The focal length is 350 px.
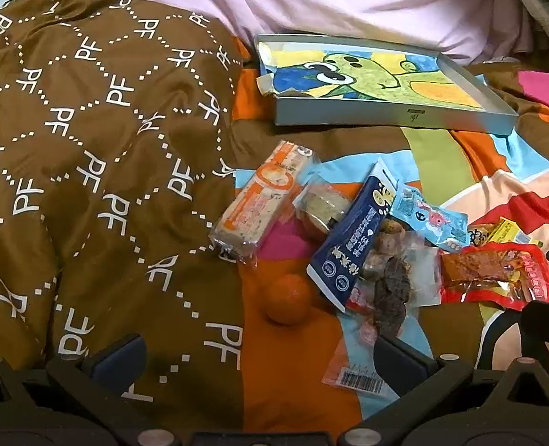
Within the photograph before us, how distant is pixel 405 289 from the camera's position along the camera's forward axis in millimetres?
245

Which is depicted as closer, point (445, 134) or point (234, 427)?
point (234, 427)

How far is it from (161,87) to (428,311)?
0.321m

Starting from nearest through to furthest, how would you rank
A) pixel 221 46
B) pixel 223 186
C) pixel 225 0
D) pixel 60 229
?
pixel 60 229
pixel 223 186
pixel 221 46
pixel 225 0

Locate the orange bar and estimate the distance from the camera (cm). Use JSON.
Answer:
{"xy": [261, 206], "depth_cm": 28.1}

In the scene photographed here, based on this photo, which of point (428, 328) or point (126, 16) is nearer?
point (428, 328)

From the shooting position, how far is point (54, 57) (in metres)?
0.292

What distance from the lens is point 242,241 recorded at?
26.1 cm

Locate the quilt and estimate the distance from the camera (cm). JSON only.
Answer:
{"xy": [20, 154], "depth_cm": 24.4}

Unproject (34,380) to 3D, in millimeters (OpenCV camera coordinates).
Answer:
(-63, 40, 70)

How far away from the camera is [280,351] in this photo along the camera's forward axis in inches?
8.55

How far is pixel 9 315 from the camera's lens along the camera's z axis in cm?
15.4

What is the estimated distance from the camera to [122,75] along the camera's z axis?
1.058 ft

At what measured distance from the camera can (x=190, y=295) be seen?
0.231 metres

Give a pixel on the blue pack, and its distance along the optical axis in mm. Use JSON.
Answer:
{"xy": [355, 239], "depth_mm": 275}

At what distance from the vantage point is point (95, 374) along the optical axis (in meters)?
0.091

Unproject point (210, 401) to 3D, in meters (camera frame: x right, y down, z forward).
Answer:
(-0.035, 0.099, 0.176)

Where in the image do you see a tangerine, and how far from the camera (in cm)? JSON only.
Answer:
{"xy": [288, 300], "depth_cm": 23.3}

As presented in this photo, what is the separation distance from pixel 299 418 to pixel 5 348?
0.556 ft

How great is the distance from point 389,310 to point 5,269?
0.266 metres

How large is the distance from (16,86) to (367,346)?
0.399 meters
